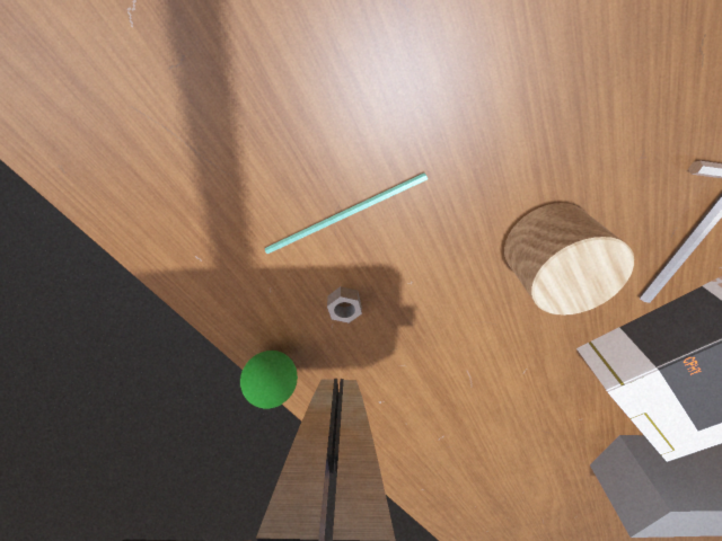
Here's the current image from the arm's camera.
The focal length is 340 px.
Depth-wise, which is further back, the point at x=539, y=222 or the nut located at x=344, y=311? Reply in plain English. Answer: That would be the nut located at x=344, y=311.
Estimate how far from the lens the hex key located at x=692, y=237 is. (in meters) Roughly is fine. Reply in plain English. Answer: Close to 0.16 meters.
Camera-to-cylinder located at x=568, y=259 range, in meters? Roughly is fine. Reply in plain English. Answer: The camera is 0.13 meters from the cylinder located at x=568, y=259.
